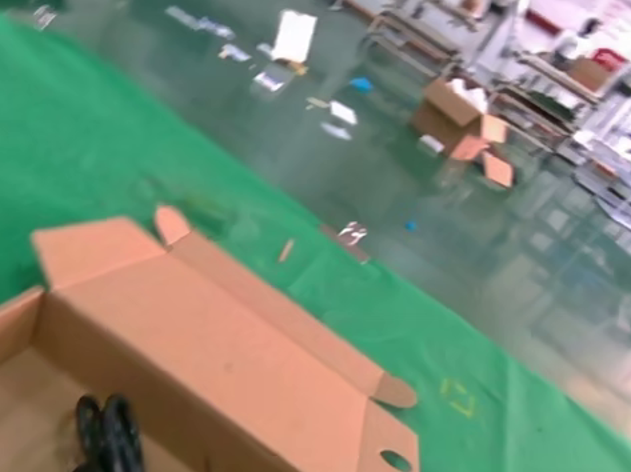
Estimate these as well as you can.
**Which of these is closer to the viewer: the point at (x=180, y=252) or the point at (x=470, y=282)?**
the point at (x=180, y=252)

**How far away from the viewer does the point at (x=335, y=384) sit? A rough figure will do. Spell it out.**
forty-five centimetres

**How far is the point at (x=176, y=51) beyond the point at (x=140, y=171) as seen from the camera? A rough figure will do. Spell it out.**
two hundred sixty-seven centimetres

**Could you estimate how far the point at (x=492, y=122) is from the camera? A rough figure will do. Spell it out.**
four hundred ten centimetres

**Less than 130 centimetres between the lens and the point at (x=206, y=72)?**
no

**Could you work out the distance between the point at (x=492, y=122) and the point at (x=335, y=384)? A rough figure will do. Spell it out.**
four hundred one centimetres

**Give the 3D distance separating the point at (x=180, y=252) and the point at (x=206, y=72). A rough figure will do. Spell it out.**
two hundred ninety-six centimetres

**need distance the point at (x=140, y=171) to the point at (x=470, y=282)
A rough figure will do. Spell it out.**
two hundred fifty-eight centimetres

